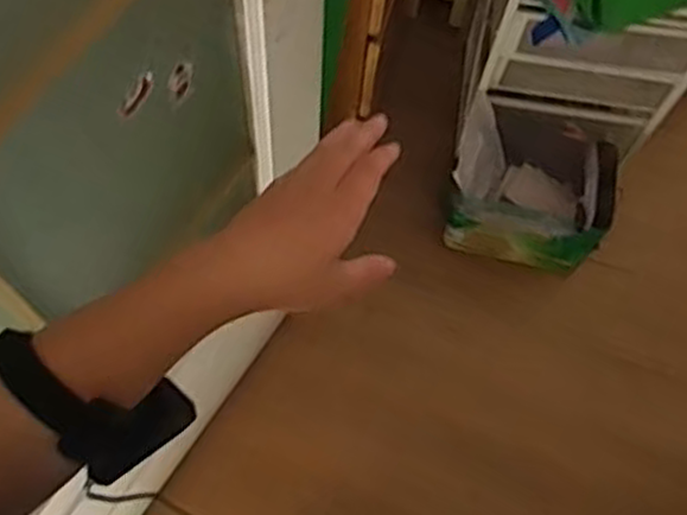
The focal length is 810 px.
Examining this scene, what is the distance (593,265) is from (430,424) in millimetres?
455

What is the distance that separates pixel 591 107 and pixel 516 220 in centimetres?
25.9

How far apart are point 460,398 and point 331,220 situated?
1.193 meters

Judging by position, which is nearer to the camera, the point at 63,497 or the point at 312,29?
the point at 312,29

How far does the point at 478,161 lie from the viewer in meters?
1.583

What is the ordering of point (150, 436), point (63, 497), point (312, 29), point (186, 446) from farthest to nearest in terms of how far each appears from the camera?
point (186, 446)
point (63, 497)
point (312, 29)
point (150, 436)

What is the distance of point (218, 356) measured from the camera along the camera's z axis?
1305 millimetres

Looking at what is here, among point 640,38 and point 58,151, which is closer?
point 58,151

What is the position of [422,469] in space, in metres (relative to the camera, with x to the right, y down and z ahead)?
(0.155, 0.413, 1.584)

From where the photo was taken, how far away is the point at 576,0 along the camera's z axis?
3.853 feet

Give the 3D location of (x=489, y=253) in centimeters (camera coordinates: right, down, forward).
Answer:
(29.2, -0.8, 162.6)

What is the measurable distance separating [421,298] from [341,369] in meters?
0.218

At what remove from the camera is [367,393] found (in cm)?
160.6

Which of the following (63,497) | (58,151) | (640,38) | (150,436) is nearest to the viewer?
(150,436)

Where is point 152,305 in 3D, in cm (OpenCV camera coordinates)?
(-10.6, 2.7, 44.8)

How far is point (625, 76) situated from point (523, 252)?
14.98 inches

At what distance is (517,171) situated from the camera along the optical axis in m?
1.632

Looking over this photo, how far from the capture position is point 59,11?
51.7 cm

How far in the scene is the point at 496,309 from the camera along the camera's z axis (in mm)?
1650

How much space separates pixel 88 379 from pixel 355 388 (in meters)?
1.195

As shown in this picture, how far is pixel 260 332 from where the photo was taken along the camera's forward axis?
58.42 inches

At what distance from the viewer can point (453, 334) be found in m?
1.642

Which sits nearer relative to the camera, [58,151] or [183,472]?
[58,151]
